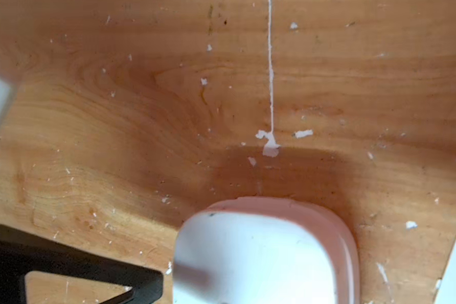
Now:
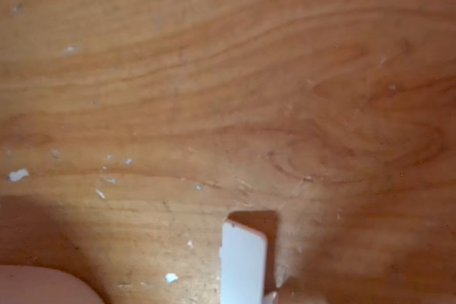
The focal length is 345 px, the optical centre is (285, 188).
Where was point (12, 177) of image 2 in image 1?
[298, 134]
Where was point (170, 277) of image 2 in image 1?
[410, 224]
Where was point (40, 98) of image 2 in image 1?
[345, 83]
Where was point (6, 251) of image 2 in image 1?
[269, 188]
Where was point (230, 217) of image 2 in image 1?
out of view
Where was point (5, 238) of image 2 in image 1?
[273, 178]
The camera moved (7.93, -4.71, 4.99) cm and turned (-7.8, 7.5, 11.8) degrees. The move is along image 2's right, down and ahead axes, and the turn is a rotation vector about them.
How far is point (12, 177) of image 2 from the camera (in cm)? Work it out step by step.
Match in image 1: (298, 134)
Lens distortion: small
With the camera's turn undone = (298, 134) rotated by (7.8, -7.5, -11.8) degrees = (236, 87)
Parallax in x = 236 - 12 = 224 px
Pixels from centre = 236 - 285 = -49 px
Depth = (focal length · move right - pixels from centre · move ahead) / parallax = (345 · 7.93 - (-49) · 4.99) / 224 = (2735.85 - (-244.51)) / 224 = 2980.36 / 224 = 13.3 cm
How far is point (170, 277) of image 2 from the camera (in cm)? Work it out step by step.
Match in image 1: (410, 224)
Lens distortion: small, but non-square pixels can throw off triangulation
Depth by eye ≈ 12.4 cm
